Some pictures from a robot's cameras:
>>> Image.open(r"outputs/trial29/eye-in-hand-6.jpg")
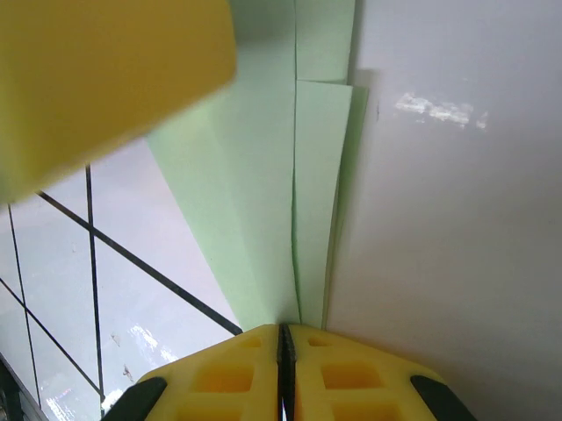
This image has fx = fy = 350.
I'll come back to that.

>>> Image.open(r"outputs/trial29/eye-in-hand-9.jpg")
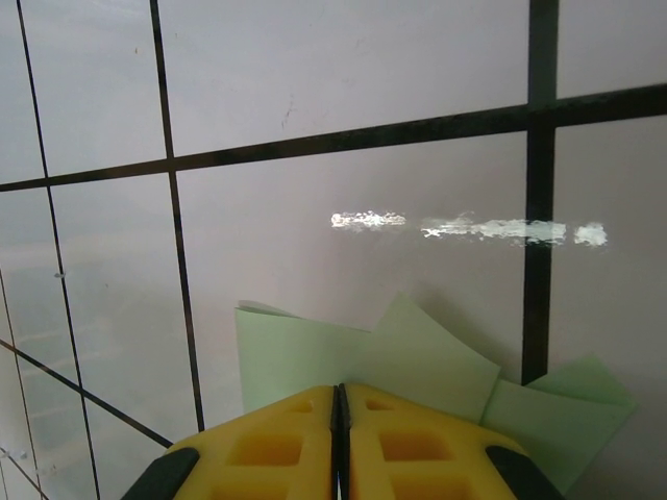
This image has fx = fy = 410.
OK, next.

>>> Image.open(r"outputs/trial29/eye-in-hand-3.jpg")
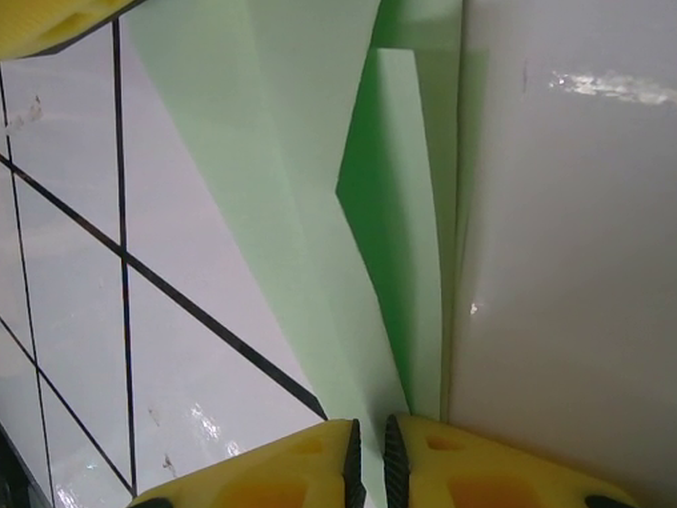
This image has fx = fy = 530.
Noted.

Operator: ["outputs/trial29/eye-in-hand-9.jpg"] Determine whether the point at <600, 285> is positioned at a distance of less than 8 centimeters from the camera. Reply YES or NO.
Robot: YES.
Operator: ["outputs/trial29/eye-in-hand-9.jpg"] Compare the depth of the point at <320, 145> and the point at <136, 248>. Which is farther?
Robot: The point at <136, 248>.
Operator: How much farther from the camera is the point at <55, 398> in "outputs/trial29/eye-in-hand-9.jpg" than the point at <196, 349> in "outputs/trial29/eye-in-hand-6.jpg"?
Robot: 10.3 centimeters.
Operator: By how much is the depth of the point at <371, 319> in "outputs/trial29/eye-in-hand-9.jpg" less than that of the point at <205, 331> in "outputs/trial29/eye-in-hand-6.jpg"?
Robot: 2.9 centimeters.
